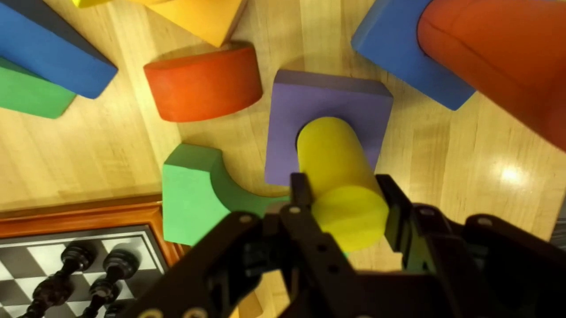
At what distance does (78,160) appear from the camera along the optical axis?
28.7cm

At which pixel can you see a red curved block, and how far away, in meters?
(203, 85), 0.205 meters

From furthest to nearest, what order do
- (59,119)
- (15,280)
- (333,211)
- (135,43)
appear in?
(15,280) → (59,119) → (135,43) → (333,211)

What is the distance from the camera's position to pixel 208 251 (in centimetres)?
9.9

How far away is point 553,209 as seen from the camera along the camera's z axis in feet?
0.90

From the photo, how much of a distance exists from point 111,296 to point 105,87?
214mm

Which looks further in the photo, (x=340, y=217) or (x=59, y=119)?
(x=59, y=119)

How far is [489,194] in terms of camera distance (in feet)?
0.89

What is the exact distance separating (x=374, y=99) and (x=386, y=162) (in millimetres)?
82

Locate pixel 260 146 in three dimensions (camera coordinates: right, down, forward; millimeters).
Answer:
(-19, -10, 267)

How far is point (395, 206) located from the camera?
13.9 cm

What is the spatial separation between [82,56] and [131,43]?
0.03 metres

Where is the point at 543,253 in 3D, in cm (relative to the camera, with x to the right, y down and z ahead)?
(8.0, 2.9, 10.0)

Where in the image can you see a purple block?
(283, 128)

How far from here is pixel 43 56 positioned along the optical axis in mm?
221

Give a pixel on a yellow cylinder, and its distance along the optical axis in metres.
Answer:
[338,163], 0.156 metres

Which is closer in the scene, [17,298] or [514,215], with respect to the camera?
[514,215]

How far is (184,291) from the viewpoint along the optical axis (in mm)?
84

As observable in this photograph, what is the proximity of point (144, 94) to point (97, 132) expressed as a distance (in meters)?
0.06

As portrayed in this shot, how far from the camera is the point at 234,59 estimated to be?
208 mm
